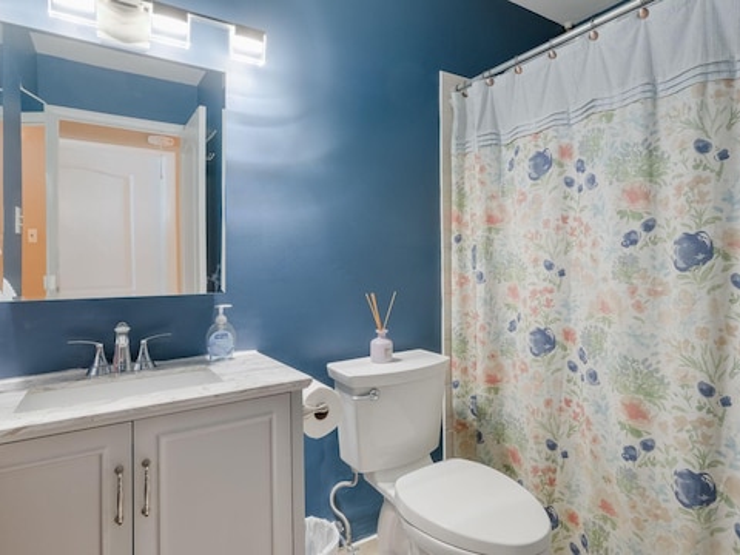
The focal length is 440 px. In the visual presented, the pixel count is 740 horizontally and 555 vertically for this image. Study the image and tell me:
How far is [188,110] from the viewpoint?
1.44 m

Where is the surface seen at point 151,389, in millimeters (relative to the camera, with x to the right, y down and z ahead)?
(-606, 312, 1261)

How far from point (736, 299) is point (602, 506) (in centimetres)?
79

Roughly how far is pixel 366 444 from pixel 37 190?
4.12ft

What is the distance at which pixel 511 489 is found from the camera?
4.51 feet

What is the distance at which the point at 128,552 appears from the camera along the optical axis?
99cm

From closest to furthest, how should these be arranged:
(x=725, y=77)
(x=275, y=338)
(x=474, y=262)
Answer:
(x=725, y=77), (x=275, y=338), (x=474, y=262)

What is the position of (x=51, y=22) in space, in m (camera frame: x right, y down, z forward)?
(-0.90, -0.72, 1.29)

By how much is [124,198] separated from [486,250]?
4.33ft

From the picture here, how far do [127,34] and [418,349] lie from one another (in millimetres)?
1509

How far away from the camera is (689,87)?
1.16 m

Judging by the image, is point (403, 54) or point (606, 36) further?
point (403, 54)

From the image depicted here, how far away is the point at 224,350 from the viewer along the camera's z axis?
1.42 meters

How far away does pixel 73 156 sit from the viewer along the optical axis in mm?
1289

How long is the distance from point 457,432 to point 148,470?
53.8 inches

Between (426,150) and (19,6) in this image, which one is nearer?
(19,6)

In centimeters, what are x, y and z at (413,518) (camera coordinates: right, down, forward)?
(13, 71, 128)

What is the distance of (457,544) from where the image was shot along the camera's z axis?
3.82 ft

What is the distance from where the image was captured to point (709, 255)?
1127 mm

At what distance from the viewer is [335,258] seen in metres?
1.71

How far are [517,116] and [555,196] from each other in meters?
0.39

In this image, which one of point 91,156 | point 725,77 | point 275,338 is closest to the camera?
point 725,77

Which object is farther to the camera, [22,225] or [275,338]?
[275,338]
